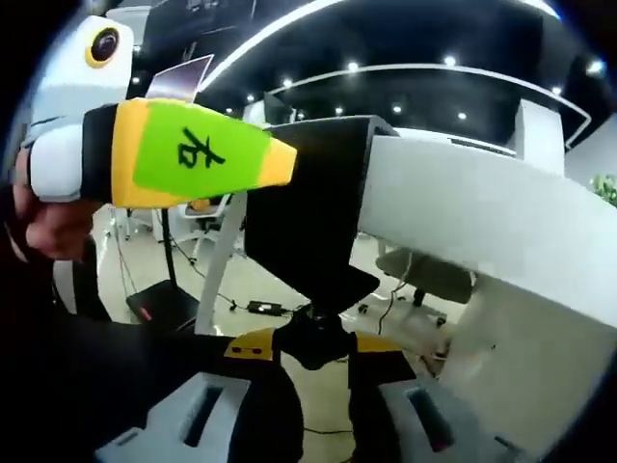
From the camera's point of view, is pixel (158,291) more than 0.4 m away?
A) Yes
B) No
A

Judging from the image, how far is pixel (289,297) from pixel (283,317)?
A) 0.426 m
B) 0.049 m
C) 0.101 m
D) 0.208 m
D

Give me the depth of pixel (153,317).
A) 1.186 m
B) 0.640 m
B

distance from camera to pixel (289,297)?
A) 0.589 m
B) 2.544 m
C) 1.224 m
C

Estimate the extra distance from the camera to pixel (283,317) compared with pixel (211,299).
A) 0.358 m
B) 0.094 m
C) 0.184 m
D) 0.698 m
A

